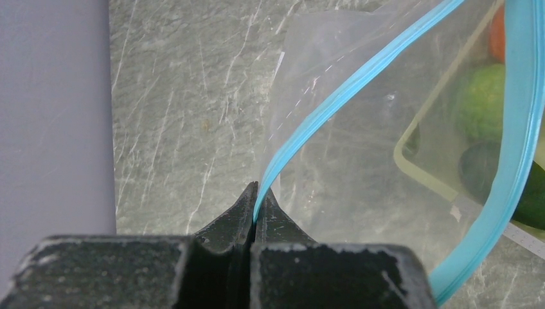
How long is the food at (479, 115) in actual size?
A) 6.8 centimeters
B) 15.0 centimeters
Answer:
A
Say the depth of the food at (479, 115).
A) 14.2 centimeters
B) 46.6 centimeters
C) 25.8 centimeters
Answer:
C
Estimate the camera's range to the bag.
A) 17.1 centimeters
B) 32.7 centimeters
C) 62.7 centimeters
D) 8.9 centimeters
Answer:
B
